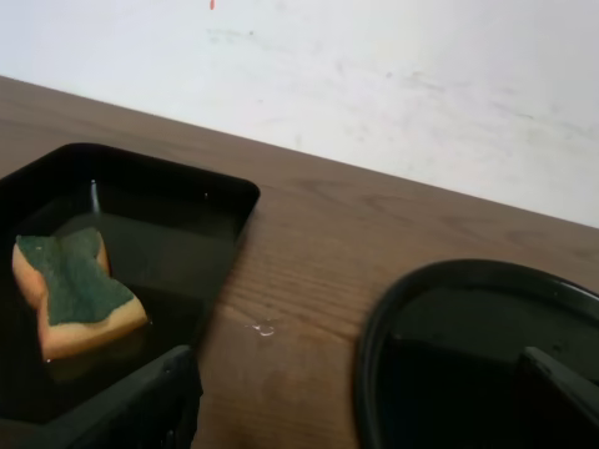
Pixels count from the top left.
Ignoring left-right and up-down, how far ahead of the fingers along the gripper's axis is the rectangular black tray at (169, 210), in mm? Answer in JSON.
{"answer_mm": 291}
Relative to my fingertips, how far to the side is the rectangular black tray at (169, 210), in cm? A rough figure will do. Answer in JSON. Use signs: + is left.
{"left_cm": 18}
